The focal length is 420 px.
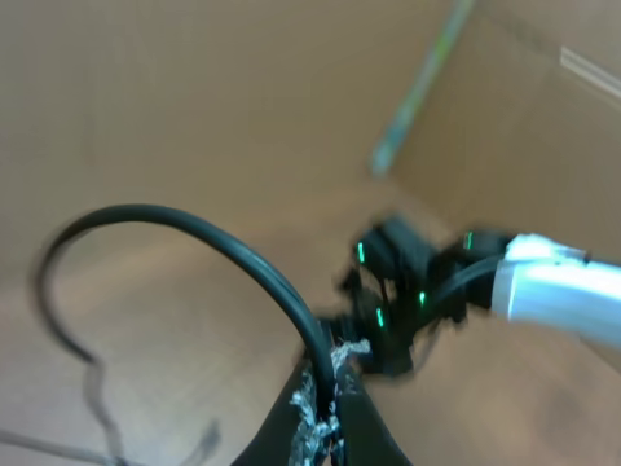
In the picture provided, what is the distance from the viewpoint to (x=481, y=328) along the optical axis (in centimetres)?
80.8

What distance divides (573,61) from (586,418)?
0.661 m

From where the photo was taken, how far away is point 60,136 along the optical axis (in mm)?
495

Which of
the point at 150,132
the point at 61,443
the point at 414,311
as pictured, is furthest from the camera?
the point at 150,132

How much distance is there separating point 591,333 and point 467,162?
27.32 inches

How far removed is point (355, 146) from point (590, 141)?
0.474 meters

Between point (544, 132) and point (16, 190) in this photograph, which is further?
point (544, 132)

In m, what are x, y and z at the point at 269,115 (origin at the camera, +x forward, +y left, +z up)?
(0.704, 0.067, 0.194)

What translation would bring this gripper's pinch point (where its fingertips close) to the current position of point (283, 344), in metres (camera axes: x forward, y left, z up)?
(0.549, 0.044, -0.137)

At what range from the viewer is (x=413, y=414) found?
62.3 centimetres

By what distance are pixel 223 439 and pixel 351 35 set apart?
643mm

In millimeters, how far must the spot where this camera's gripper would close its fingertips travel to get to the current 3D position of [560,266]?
323

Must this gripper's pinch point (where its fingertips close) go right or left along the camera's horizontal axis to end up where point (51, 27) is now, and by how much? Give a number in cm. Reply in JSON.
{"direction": "left", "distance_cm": 25.6}

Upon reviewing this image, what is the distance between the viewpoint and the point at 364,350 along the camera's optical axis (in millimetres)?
469

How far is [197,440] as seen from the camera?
1.672 ft

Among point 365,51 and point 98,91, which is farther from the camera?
point 365,51

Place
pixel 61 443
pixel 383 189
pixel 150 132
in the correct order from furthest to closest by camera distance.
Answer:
1. pixel 383 189
2. pixel 150 132
3. pixel 61 443

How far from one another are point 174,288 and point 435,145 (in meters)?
0.683

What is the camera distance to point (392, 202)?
1.041 m

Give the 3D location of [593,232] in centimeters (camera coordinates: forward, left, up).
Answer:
(82.0, -57.5, 0.1)

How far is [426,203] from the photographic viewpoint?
3.497ft

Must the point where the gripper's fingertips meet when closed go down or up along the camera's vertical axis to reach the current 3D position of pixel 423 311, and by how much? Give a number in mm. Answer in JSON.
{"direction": "down", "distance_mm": 45}

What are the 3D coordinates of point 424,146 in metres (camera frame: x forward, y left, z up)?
(1.021, -0.282, 0.212)

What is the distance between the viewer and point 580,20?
2.426ft

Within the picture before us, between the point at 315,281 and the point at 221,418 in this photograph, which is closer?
the point at 221,418

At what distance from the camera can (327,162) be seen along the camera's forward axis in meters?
0.919

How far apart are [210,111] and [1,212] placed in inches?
11.27
